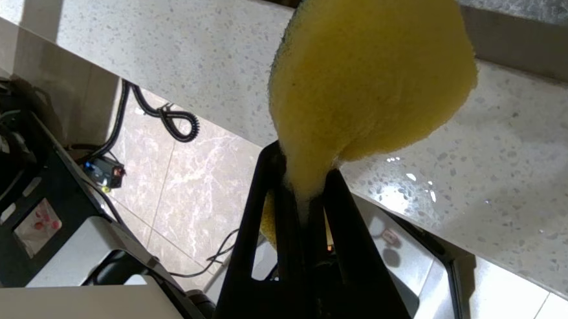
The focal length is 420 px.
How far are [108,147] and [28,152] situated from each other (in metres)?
1.31

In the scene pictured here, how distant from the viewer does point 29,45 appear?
2.05 meters

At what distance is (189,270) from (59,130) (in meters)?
0.97

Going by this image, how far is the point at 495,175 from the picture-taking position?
242 mm

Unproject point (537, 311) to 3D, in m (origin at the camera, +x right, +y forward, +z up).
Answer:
(0.591, 1.001, -0.358)

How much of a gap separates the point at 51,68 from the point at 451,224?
2.16m

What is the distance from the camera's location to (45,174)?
494 mm

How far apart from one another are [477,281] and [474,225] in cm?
93.2

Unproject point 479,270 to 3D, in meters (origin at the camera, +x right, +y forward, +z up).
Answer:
(0.483, 1.059, -0.278)

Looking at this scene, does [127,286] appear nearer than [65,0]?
Yes

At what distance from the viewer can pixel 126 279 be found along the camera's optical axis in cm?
42.8

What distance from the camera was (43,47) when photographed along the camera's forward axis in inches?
77.92

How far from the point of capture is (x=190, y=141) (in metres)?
1.52

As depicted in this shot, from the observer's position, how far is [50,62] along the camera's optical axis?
1965 millimetres

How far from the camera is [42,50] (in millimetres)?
1989

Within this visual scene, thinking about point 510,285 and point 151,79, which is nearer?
point 151,79

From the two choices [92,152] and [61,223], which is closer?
[61,223]
